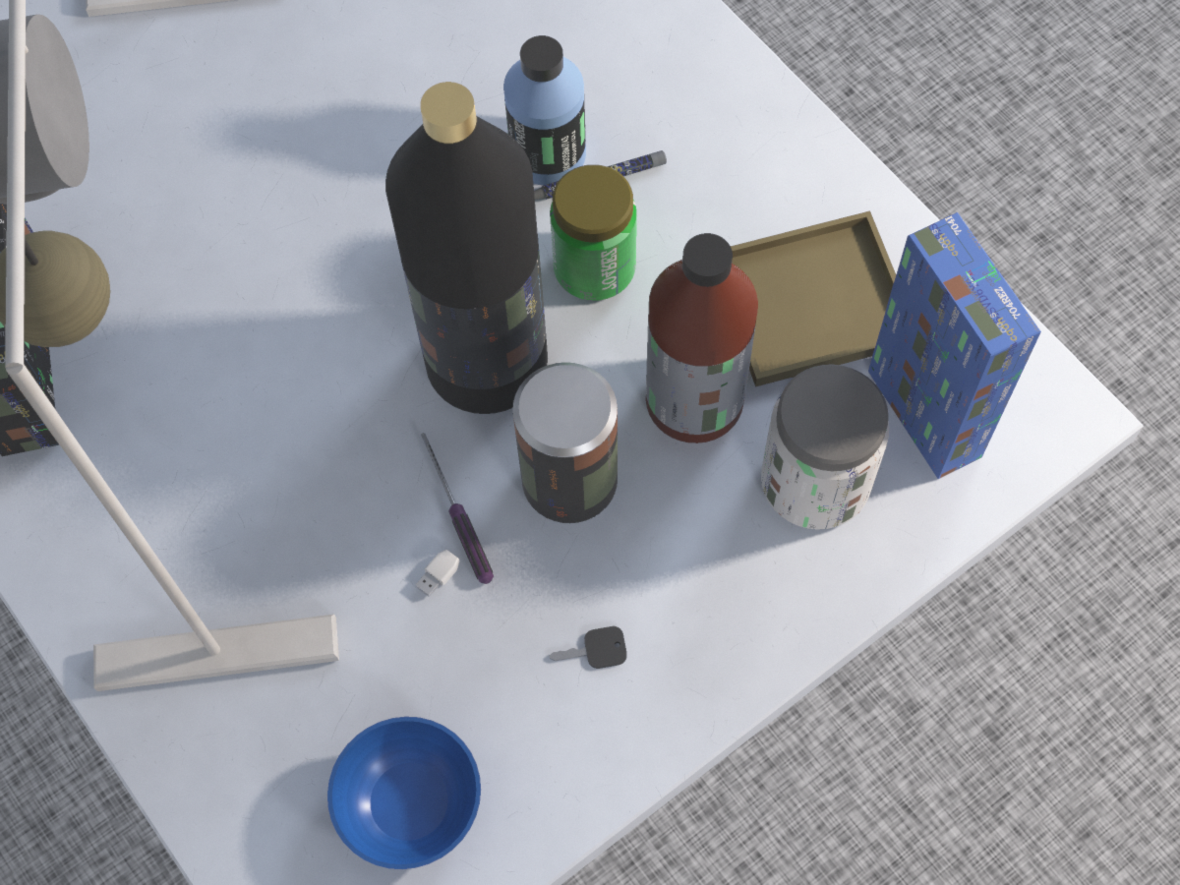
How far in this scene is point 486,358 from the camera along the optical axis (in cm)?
115.4

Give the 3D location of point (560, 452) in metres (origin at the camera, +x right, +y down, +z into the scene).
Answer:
(-0.019, 0.006, 1.088)

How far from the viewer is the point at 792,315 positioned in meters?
1.257

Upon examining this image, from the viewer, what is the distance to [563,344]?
1.254 metres

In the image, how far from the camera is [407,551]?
3.908ft

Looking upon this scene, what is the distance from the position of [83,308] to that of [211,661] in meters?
0.376

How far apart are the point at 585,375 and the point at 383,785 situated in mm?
293

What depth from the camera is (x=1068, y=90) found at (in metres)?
2.405

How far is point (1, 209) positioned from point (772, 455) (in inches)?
21.81

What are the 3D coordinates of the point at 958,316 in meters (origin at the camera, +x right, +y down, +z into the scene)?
(0.222, -0.076, 1.052)

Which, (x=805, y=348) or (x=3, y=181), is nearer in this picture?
(x=3, y=181)

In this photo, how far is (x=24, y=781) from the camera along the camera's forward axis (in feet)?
6.677

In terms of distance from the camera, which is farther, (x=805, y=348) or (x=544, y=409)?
(x=805, y=348)

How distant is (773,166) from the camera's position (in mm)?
1313

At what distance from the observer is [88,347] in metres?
1.259

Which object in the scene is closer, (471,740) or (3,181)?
(3,181)

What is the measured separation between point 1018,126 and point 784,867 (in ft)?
3.486
